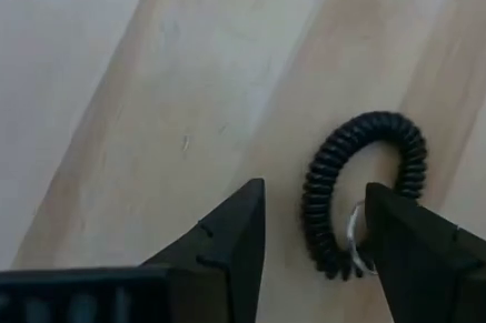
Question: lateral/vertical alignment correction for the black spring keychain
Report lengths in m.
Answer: 0.020 m right, then 0.017 m up

